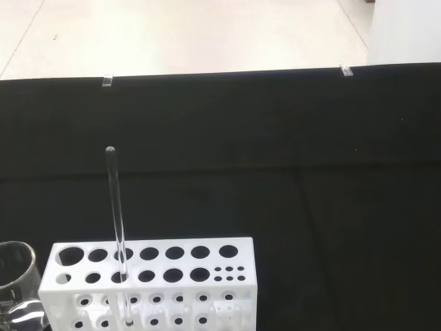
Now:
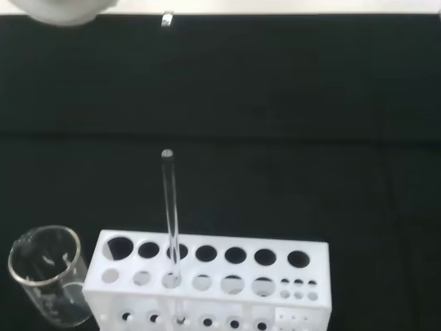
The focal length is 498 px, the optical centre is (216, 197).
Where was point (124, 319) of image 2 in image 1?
[77, 328]
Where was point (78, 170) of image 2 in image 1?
[29, 206]
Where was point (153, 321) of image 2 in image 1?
[104, 326]
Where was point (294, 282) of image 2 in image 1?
[226, 269]
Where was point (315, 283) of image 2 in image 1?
[243, 268]
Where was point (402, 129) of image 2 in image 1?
[315, 157]
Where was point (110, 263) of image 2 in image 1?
[62, 268]
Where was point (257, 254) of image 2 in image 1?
[193, 250]
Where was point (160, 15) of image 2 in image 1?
[101, 78]
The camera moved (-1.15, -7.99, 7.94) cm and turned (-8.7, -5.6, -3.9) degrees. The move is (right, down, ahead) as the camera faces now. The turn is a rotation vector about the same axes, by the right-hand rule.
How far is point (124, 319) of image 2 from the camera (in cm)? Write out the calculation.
In image 1: (77, 328)
Lens distortion: small
Corrected for the turn = (77, 328) rotated by (8.7, 5.6, 3.9) degrees = (126, 240)
Shift in y = 240 - 319 = -79 px
Pixels from centre = 240 - 197 = 43 px
Depth = (focal length * move down - pixels from centre * move ahead) / shift = (498 * (-7.99) - 43 * 7.94) / (-79) = (-3979.02 - 341.42) / (-79) = -4320.44 / (-79) = 54.7 cm
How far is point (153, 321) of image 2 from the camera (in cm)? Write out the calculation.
In image 1: (104, 326)
Lens distortion: small
Corrected for the turn = (104, 326) rotated by (8.7, 5.6, 3.9) degrees = (151, 240)
Shift in y = 240 - 321 = -81 px
Pixels from centre = 240 - 197 = 43 px
Depth = (focal length * move down - pixels from centre * move ahead) / shift = (498 * (-7.99) - 43 * 7.94) / (-81) = (-3979.02 - 341.42) / (-81) = -4320.44 / (-81) = 53.3 cm
